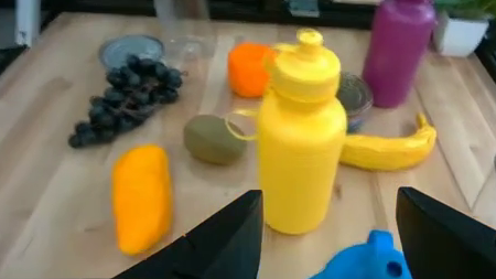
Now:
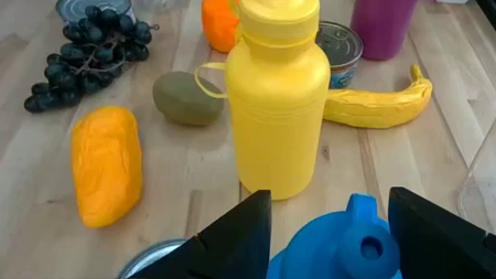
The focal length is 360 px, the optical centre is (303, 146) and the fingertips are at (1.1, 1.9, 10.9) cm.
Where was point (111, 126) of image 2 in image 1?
[149, 162]
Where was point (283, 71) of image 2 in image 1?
[307, 121]
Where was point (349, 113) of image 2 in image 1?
[361, 156]
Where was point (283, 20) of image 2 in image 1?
[311, 80]
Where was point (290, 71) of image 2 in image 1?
[312, 121]
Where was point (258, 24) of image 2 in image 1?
[288, 83]
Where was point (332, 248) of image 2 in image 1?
[360, 271]
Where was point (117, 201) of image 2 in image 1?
[150, 231]
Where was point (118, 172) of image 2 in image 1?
[153, 205]
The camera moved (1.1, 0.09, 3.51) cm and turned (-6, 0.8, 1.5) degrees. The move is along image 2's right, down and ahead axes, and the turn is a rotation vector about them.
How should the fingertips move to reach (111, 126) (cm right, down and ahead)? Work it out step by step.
Same point in image 1: (149, 162)
Lens distortion: small
With the camera's turn undone = (149, 162) rotated by (6, -0.8, -1.5) degrees = (143, 128)
Shift in x = 143 - 111 = 32 px
Pixels from centre = 143 - 303 = -160 px
Depth = (focal length * move right - pixels from centre * move ahead) / shift = (360 * 1.1 - (-160) * 3.51) / 32 = (396 - (-561.6)) / 32 = 957.6 / 32 = 29.9 cm
Right of the camera: about -16.1 cm
Down from the camera: about -1.7 cm
From the fingertips = (right, down, depth) - fingertips = (-16.1, -1.7, 29.9) - (1.1, 1.9, 10.9) = (-17.2, -3.6, 19.0) cm
Between the fingers? no
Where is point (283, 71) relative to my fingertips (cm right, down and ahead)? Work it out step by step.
Same point in image 1: (307, 121)
Lens distortion: small
With the camera's turn undone = (307, 121) rotated by (6, -0.8, -1.5) degrees = (301, 83)
Shift in x = 301 - 283 = 18 px
Pixels from centre = 301 - 303 = -2 px
Depth = (focal length * move right - pixels from centre * move ahead) / shift = (360 * 1.1 - (-2) * 3.51) / 18 = (396 - (-7.02)) / 18 = 403.02 / 18 = 22.4 cm
Right of the camera = (x - centre x) * depth / focal length = (283 - 303) * 22.4 / 360 = -1.2 cm
Down from the camera = (y - centre y) * depth / focal length = (71 - 146) * 22.4 / 360 = -4.7 cm
From the fingertips = (right, down, depth) - fingertips = (-1.2, -4.7, 22.4) - (1.1, 1.9, 10.9) = (-2.3, -6.6, 11.5) cm
Between the fingers? no
